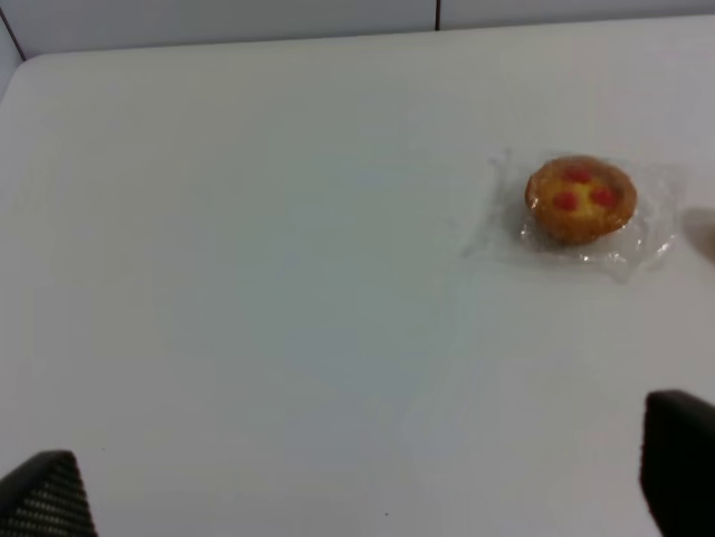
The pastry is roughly seven centimetres across.
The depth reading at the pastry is forty-eight centimetres.
